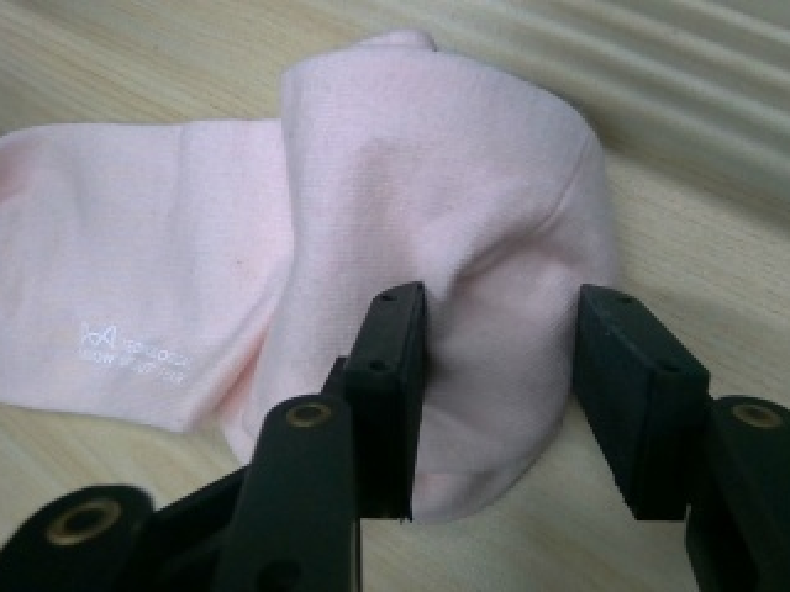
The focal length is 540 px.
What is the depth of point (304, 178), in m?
0.10
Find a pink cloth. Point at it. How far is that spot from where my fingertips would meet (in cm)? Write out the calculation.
Where the fingertips would meet: pixel (498, 326), depth ~ 11.2 cm
Pink cloth: pixel (171, 255), depth ~ 12.7 cm
Forward = object depth - fingertip depth = 12.7 - 11.2 = 1.5 cm
Right of the fingertips ~ -7.7 cm
Down from the fingertips ~ -1.6 cm
Distance = sqrt(forward**2 + right**2 + down**2) = sqrt(1.5**2 + (-7.7)**2 + (-1.6)**2) = 8.0 cm
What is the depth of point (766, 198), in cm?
10.6
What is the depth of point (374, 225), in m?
0.10
